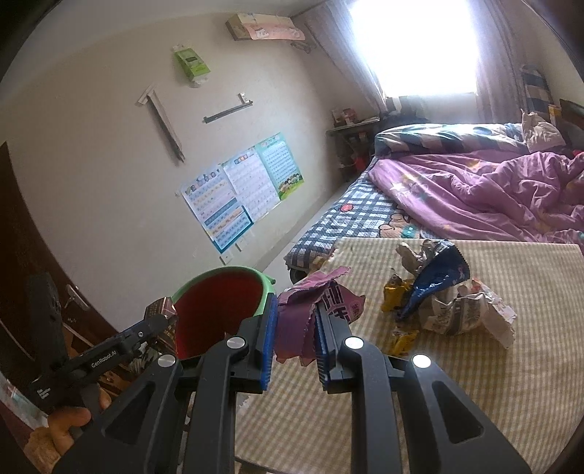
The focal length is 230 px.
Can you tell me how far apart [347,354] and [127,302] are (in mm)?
1556

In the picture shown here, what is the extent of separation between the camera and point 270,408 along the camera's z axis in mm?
226

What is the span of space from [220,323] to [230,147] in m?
1.524

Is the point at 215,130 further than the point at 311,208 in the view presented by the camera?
No

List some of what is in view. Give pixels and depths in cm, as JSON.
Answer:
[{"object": "purple foil packet", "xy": [303, 310], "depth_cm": 10.6}]

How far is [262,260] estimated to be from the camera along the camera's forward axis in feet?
6.419

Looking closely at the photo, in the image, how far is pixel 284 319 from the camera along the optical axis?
10.7cm

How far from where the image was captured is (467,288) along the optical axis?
0.717ft

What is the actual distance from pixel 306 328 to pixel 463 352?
0.736 ft

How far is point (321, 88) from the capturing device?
2.386 metres

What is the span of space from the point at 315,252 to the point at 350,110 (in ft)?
7.922

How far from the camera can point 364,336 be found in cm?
26.5

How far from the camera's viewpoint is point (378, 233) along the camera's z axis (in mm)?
957

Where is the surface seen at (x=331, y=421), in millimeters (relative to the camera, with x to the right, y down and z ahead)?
(44, 193, 189)

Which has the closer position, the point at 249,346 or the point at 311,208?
the point at 249,346

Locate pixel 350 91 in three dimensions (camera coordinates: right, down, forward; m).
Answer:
(0.734, -1.961, 2.292)

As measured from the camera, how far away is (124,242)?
111.4cm

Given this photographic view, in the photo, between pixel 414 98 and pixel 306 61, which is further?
pixel 306 61
